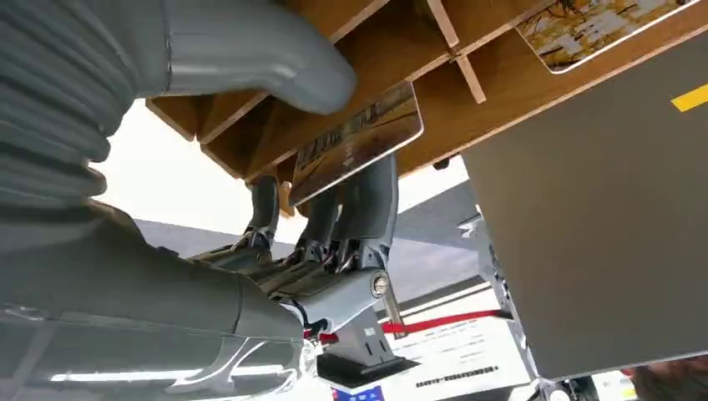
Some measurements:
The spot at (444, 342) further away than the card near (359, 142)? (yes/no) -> yes
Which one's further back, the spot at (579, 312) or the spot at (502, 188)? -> the spot at (502, 188)
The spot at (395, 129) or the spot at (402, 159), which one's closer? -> the spot at (395, 129)
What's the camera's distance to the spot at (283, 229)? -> about 53.7 cm
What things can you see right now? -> Robotic hand, picture cards, wooden rack, grey panel, red strap
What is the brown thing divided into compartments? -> It is a wooden rack or holder with crossing dividers.
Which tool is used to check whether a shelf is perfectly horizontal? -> A spirit level
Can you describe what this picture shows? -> A dark grey robotic hand is reaching toward a picture card by a brown wooden rack with compartments, beside a large grey panel.
